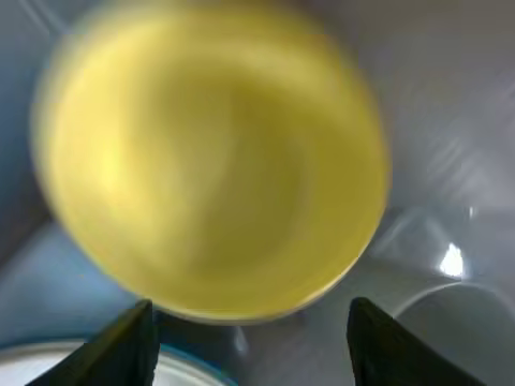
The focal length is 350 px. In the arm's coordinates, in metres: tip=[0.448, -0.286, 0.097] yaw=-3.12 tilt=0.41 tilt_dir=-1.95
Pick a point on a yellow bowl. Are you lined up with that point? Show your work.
Yellow bowl: pixel (212, 161)
Going straight down, the gripper lands at: (230, 251)
Gap right in the image ≈ -0.008 m
Gap up in the image ≈ 0.043 m
Image right, in the arm's axes = (cos(yaw), sin(yaw)) = (cos(-3.12), sin(-3.12)) = (-1.000, -0.022)
Image up, in the arm's axes = (-sin(yaw), cos(yaw)) = (0.022, -1.000)
Move = gap right × image right + gap up × image up = -0.008 × (-1.000, -0.022) + 0.043 × (0.022, -1.000) = (0.009, -0.043) m
Goal = tip + move = (0.448, -0.286) + (0.009, -0.043) = (0.457, -0.329) m
Distance to move = √(0.009² + (-0.043)²) = 0.044 m
Lined up (within 0.02 m)? 0.044 ≥ 0.02, so no
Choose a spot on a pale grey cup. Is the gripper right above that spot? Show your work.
Pale grey cup: pixel (464, 333)
Going straight down, the gripper lands at: (230, 251)
Gap right in the image ≈ 0.159 m
Gap up in the image ≈ -0.068 m
Image right, in the arm's axes = (cos(yaw), sin(yaw)) = (cos(-3.12), sin(-3.12)) = (-1.000, -0.022)
Image up, in the arm's axes = (-sin(yaw), cos(yaw)) = (0.022, -1.000)
Move = gap right × image right + gap up × image up = 0.159 × (-1.000, -0.022) + (-0.068) × (0.022, -1.000) = (-0.160, 0.065) m
Goal = tip + move = (0.448, -0.286) + (-0.160, 0.065) = (0.288, -0.221) m
Distance to move = √((-0.160)² + 0.065²) = 0.173 m
Lined up (within 0.02 m)? 0.173 ≥ 0.02, so no
